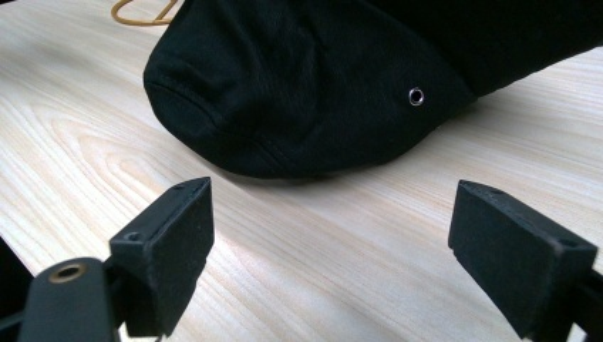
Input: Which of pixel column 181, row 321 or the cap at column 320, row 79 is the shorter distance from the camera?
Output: pixel column 181, row 321
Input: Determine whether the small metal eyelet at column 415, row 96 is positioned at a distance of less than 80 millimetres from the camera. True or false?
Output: false
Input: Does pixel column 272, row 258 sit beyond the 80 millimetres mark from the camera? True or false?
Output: true
